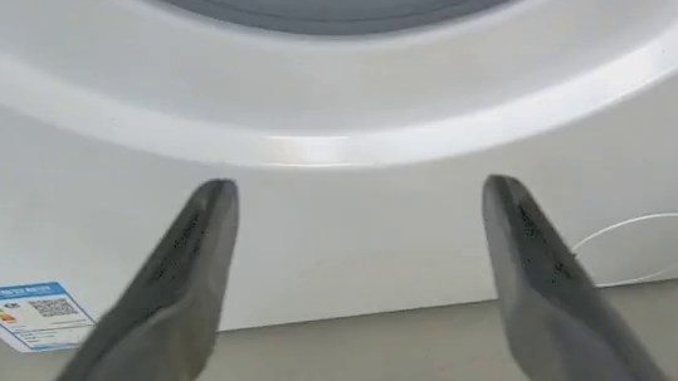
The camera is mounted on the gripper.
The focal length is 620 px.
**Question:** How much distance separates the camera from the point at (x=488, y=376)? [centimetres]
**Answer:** About 50.1 cm

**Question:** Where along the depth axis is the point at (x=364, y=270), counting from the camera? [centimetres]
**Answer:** About 45.3 cm

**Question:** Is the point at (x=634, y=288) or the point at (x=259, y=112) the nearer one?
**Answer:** The point at (x=259, y=112)

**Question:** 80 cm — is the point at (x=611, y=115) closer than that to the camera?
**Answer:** Yes

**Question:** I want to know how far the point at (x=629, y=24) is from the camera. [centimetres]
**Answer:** About 31.5 cm

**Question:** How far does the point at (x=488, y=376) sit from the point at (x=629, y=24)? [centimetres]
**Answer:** About 30.6 cm

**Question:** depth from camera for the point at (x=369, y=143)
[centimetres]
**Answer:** About 36.0 cm

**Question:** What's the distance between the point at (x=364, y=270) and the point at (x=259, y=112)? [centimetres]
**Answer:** About 15.9 cm

